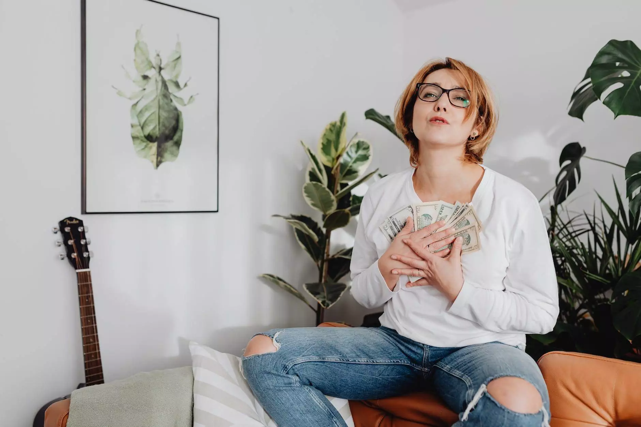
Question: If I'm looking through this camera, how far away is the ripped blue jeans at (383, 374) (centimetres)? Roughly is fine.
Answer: around 155 centimetres

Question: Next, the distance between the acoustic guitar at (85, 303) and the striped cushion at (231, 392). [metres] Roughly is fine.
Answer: around 0.54 metres

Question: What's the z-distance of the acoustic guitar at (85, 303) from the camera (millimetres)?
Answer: around 1863 millimetres

